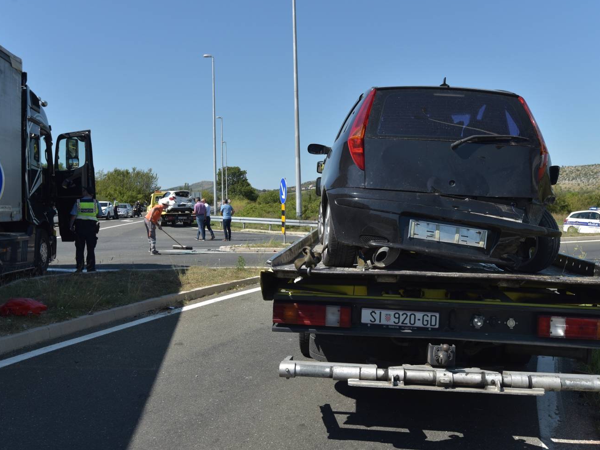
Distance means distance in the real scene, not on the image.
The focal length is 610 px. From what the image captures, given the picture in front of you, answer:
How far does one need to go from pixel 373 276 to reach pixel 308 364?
2.32 ft

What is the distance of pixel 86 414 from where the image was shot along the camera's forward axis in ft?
14.5

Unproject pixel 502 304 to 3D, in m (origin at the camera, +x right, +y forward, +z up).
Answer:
(1.27, 3.83, -0.50)

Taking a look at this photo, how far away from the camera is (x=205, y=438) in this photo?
402cm

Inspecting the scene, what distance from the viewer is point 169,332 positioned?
7.16m

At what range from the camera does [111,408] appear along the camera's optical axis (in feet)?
15.0

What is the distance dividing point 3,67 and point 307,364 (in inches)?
321

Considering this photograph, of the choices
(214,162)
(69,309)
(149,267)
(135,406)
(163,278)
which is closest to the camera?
(135,406)

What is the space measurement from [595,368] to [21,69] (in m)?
9.76

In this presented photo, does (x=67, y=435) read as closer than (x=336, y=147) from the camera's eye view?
Yes

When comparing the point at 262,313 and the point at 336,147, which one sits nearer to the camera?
the point at 336,147

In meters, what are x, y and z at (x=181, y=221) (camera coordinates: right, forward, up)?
(-7.91, 40.85, 0.26)

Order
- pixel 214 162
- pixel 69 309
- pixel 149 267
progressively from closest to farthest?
pixel 69 309 < pixel 149 267 < pixel 214 162

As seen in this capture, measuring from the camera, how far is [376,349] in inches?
168

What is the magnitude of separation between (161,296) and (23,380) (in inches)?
150

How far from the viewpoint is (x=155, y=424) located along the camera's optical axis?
4.24 meters

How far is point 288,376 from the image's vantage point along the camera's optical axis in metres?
3.95

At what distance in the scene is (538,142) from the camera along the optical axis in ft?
14.2

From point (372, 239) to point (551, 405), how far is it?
7.01 feet

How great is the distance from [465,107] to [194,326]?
4.49 meters

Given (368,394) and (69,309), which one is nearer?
(368,394)

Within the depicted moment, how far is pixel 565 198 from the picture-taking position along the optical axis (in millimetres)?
56986

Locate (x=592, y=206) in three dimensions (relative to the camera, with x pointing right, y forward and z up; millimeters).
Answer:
(25293, 52831, 1575)
